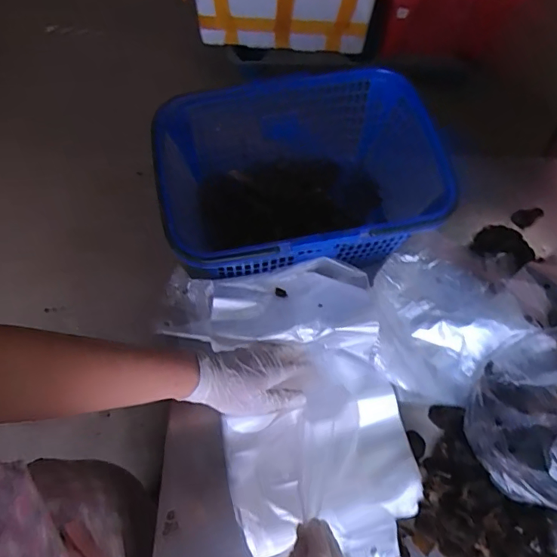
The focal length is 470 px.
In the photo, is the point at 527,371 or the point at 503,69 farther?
the point at 503,69

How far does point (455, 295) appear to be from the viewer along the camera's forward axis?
617 mm

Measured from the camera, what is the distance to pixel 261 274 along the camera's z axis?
594 mm

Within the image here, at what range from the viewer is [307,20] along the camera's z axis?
63.36 inches

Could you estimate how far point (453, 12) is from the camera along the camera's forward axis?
1591 millimetres

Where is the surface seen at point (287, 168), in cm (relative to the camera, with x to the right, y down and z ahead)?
(1.3, -17.0, 71.9)

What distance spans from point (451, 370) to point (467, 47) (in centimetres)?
152.1

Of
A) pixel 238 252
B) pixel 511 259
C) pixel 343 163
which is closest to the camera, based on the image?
pixel 238 252

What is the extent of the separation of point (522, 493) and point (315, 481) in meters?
0.229

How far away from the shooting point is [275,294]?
0.594m

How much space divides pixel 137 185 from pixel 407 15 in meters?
1.117

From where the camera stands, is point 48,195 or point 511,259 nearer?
point 511,259

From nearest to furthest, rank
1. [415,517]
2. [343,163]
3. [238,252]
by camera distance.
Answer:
[238,252]
[415,517]
[343,163]

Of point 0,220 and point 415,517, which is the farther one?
point 0,220

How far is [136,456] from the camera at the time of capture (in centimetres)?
151.6

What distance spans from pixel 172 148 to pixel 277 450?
38.7cm

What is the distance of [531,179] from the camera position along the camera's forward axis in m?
0.770

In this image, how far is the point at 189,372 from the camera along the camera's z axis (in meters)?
0.469

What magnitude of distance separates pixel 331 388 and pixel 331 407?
0.022 metres

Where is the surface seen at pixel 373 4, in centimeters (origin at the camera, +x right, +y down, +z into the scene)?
(32.1, -92.9, 156.9)

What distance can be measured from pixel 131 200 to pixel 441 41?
127.6 centimetres

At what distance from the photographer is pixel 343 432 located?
0.552 m

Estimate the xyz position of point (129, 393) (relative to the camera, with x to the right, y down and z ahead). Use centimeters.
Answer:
(-14.2, 10.9, 44.6)
